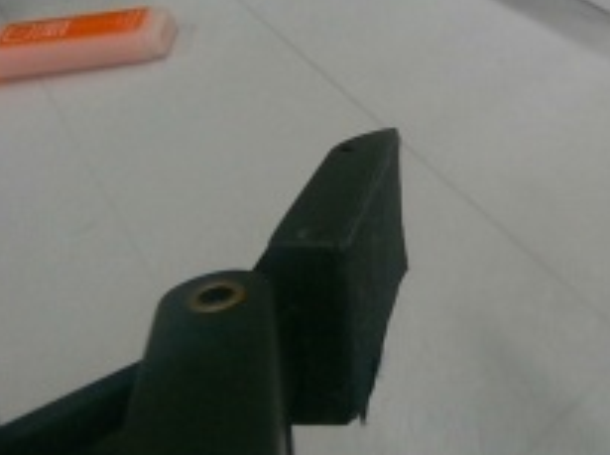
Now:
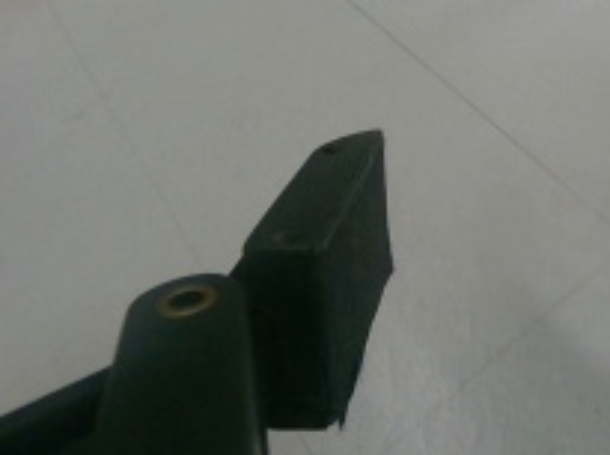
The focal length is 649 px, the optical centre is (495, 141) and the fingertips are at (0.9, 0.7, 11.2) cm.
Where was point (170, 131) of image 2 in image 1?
[177, 239]
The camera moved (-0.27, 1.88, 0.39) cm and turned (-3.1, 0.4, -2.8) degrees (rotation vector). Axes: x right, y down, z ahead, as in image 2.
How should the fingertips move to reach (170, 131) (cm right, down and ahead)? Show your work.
In image 1: (177, 239)
Lens distortion: small
Corrected for the turn = (177, 239) rotated by (3.1, -0.4, 2.8) degrees = (170, 188)
Shift in y = 188 - 131 = 57 px
Pixels from centre = 188 - 141 = 47 px
Depth = (focal length * move down - pixels from centre * move ahead) / shift = (649 * 1.88 - 47 * 0.39) / 57 = (1220.12 - 18.33) / 57 = 1201.79 / 57 = 21.1 cm
Right of the camera = (x - centre x) * depth / focal length = (170 - 495) * 21.1 / 649 = -10.6 cm
Down from the camera = (y - centre y) * depth / focal length = (131 - 141) * 21.1 / 649 = -0.3 cm
Offset = (right, down, depth) - fingertips = (-10.6, -0.3, 21.1) - (0.9, 0.7, 11.2) = (-11.5, -1.0, 9.9) cm
Would the fingertips close on that exact spot? no
